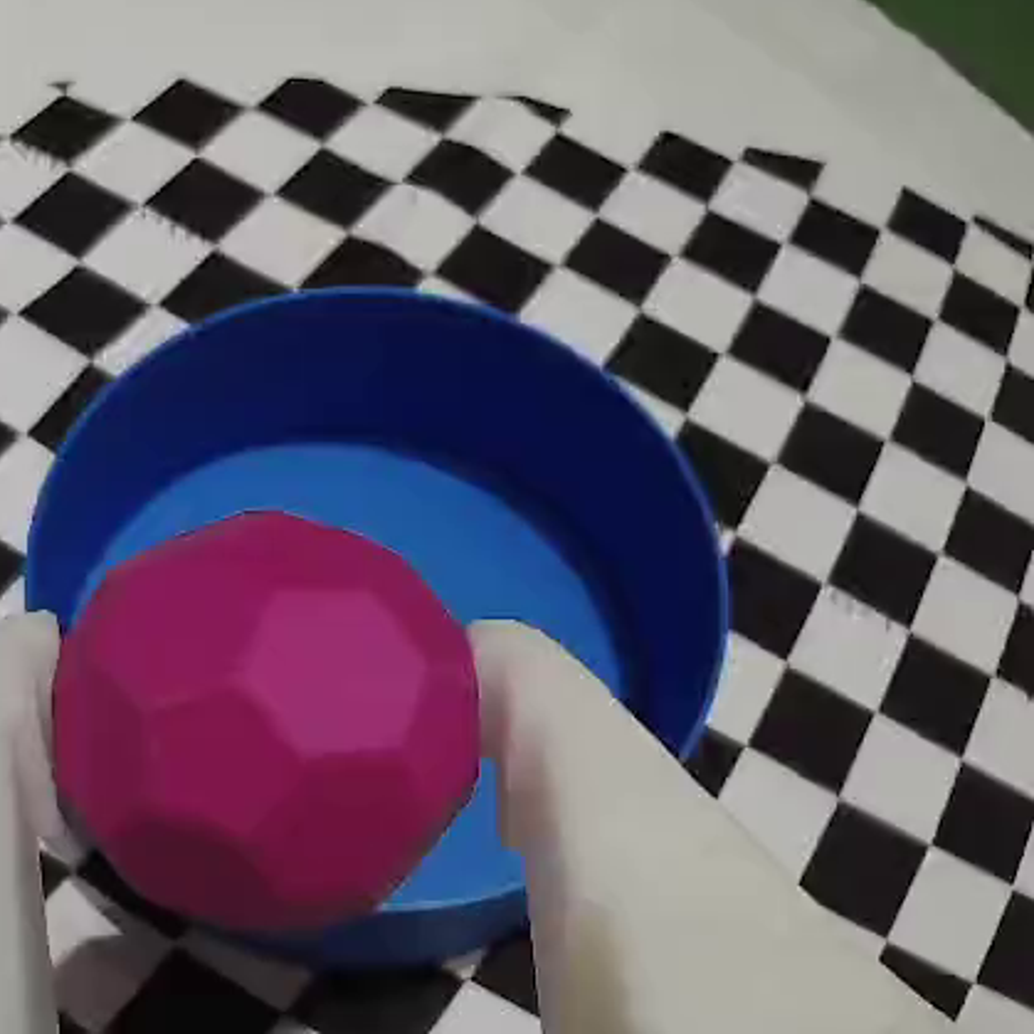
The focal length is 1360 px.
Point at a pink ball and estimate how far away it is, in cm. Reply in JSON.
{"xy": [270, 699], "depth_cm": 10.1}
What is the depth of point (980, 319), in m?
0.29
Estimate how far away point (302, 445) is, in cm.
24.7
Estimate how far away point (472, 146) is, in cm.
30.6
